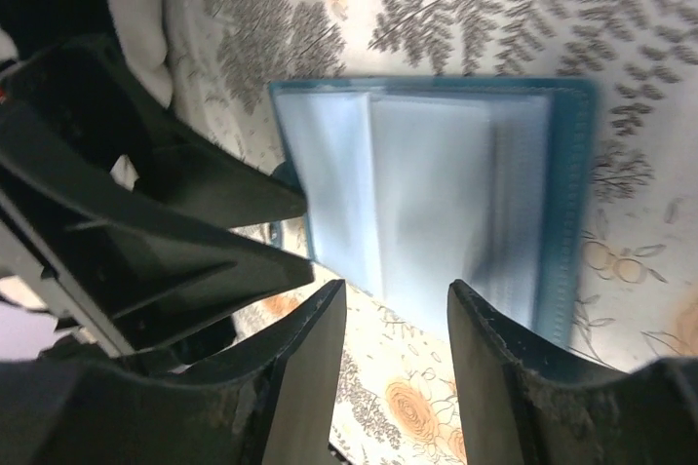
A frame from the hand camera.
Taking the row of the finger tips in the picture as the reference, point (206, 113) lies above it.
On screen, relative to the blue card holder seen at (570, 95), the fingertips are lower.
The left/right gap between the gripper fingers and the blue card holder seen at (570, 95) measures 51 millimetres to the right.
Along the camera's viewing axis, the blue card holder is 122 millimetres out.
